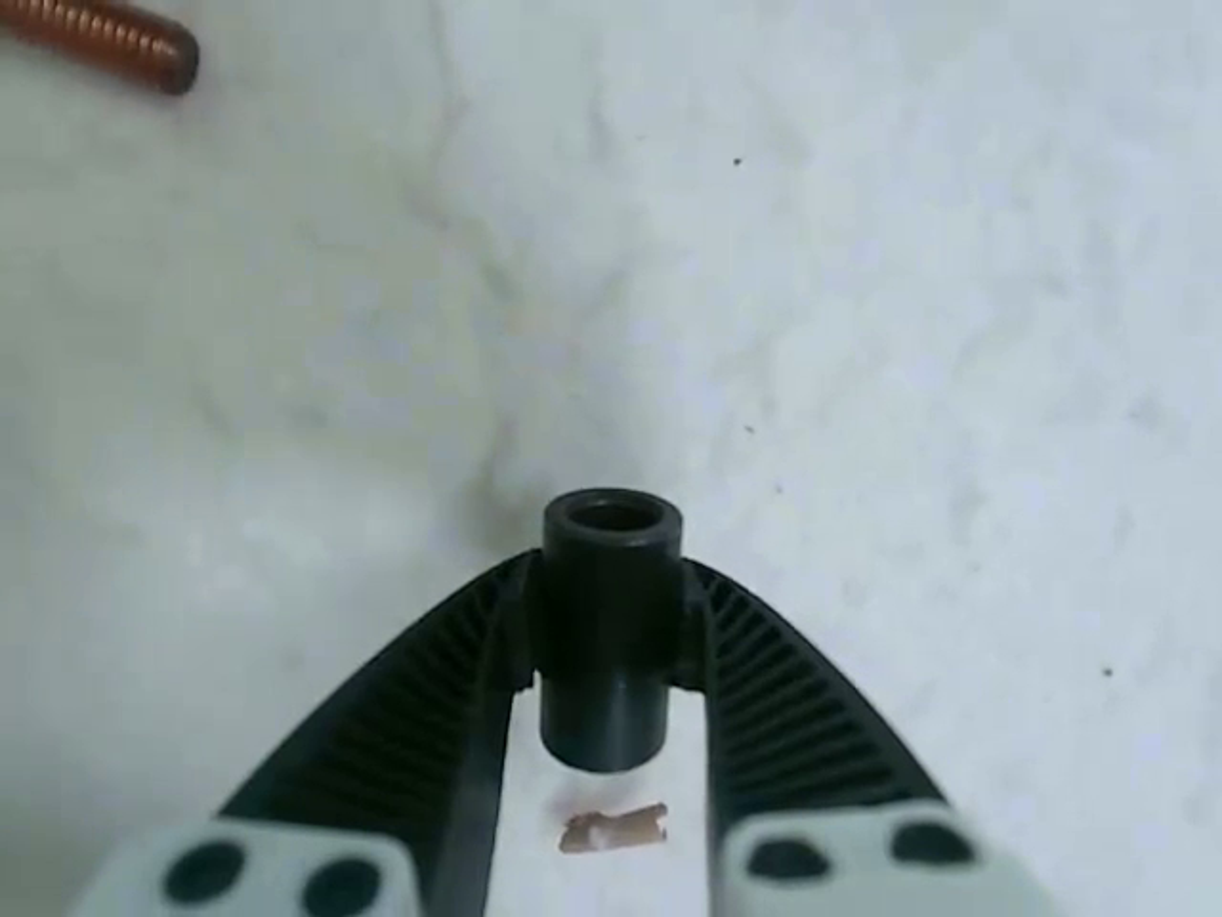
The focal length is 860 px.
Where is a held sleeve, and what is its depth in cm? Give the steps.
Location: (613, 648)
Endpoints: (611, 773), (618, 490)
Span in the image = sqrt((618 - 611)^2 + (773 - 490)^2) = 283 px
Real span ≈ 4.1 cm
Distance from the camera = focal length * real span / span in the image = 860 * 4.1 / 283 = 12.5 cm
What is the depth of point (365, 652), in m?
0.144
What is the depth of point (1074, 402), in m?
0.137
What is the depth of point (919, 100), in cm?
12.4
